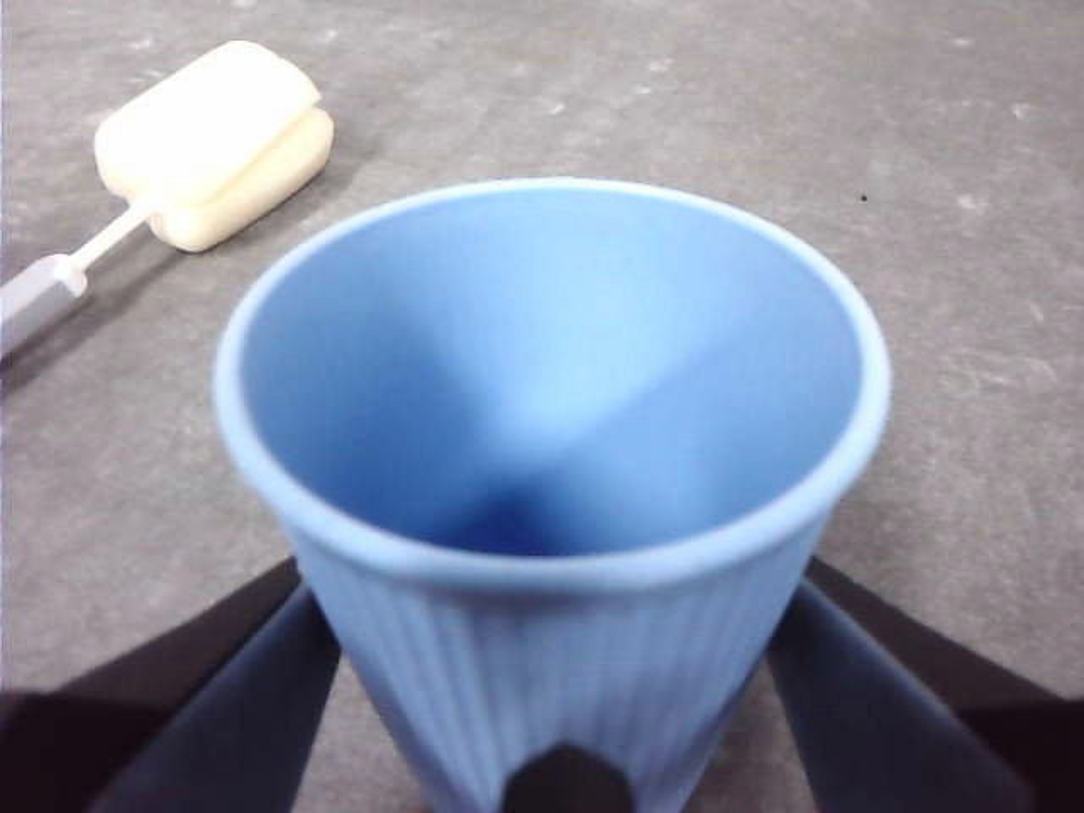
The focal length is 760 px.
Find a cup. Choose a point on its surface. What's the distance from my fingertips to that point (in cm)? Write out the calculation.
Where the fingertips would meet: at (554, 551), depth ≈ 13.4 cm
Cup: at (559, 425), depth ≈ 13.3 cm
Forward = object depth - fingertip depth = 13.3 - 13.4 = -0.1 cm
Right of the fingertips ≈ 0.1 cm
Down from the fingertips ≈ -2.2 cm
Distance = √(forward² + right² + down²) = √((-0.1)² + 0.1² + (-2.2)²) = 2.2 cm
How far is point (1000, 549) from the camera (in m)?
0.193
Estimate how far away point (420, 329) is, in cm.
11.6
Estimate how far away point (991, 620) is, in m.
0.181
